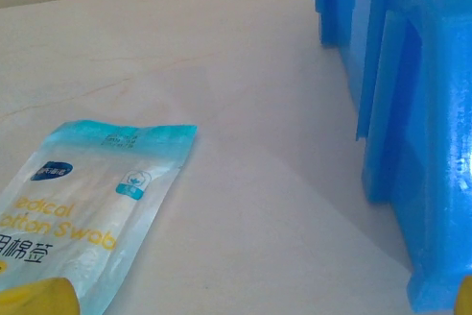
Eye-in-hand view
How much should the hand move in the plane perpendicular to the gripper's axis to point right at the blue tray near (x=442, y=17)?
Move 4.2 cm right and 6.3 cm up.
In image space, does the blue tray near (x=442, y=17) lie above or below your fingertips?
The blue tray near (x=442, y=17) appears above the fingertips in the photo.
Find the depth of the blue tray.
Approximately 8.9 cm.
